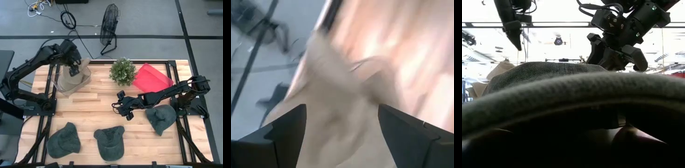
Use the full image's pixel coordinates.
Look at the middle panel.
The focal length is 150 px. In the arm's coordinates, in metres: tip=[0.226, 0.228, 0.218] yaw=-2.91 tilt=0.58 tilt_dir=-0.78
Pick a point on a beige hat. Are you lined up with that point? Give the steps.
Beige hat: pixel (342, 116)
Where the gripper would land: (370, 108)
Error right in the picture ≈ -0.060 m
Error up in the picture ≈ -0.018 m
Picture right, in the arm's axes = (cos(yaw), sin(yaw)) = (cos(-2.91), sin(-2.91)) = (-0.973, -0.230)
Picture up, in the arm's axes = (-sin(yaw), cos(yaw)) = (0.230, -0.973)
Move = error right × picture right + error up × picture up = -0.060 × (-0.973, -0.230) + (-0.018) × (0.230, -0.973) = (0.054, 0.031) m
Goal = tip + move = (0.226, 0.228) + (0.054, 0.031) = (0.280, 0.259) m
Length of the move = √(0.054² + 0.031²) = 0.062 m
Lined up (within 0.02 m)? 0.062 ≥ 0.02, so no
